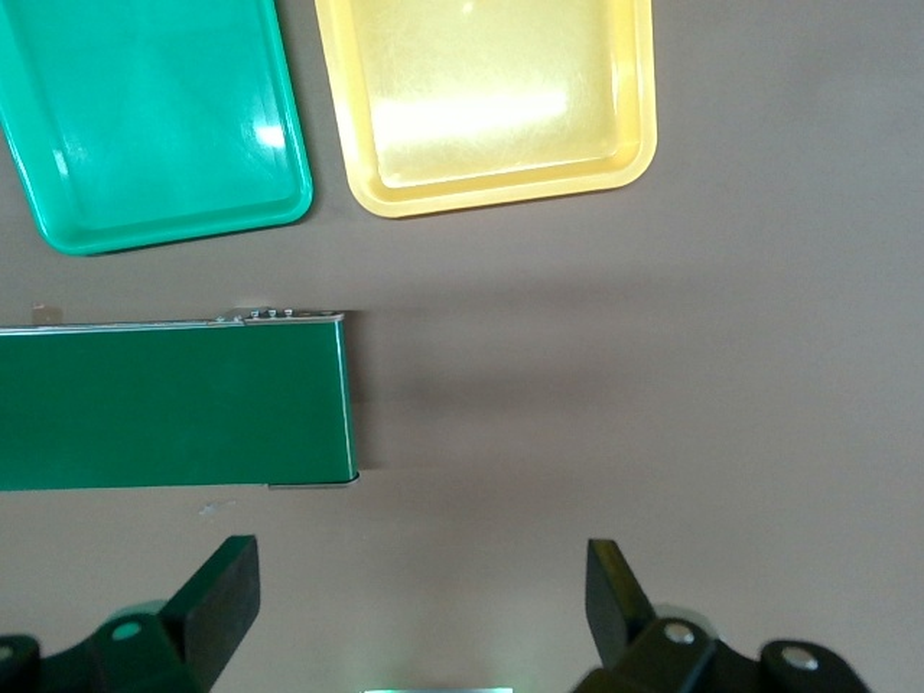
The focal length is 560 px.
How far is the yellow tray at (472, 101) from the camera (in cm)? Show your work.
Actual span ≈ 26.5 cm
Opposite edges: (335, 108), (654, 108)
Span in the image = 654 − 335 = 319 px
Depth = focal length × actual span / span in the image = 560 × 26.5 / 319 = 46.5 cm
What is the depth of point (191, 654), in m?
0.114
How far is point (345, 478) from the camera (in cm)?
51.1
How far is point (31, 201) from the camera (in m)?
0.488
